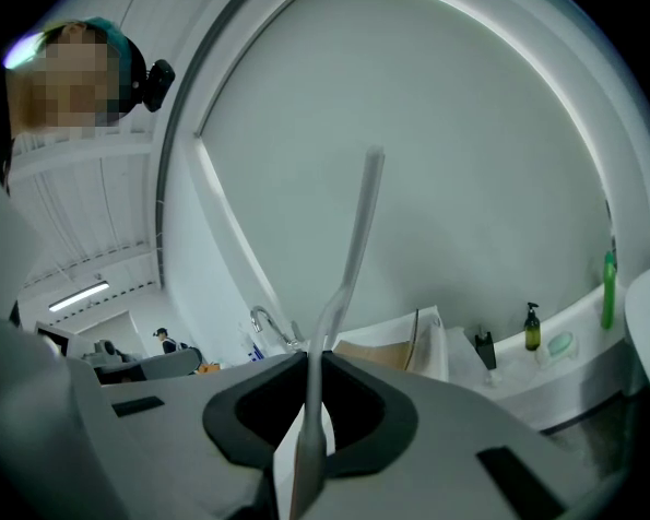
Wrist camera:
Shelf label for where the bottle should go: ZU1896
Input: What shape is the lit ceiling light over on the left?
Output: Long, thin and straight
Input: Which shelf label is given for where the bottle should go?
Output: The bottle should go to the shelf labelled ZU1896.
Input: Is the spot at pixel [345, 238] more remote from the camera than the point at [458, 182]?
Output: Yes
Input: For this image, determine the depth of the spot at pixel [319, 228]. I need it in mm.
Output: 665 mm
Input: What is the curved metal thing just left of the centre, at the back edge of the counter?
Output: A faucet
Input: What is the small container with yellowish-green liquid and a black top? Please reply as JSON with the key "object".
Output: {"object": "pump bottle"}
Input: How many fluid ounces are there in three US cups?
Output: There are 24 US fluid ounces in three US cups.
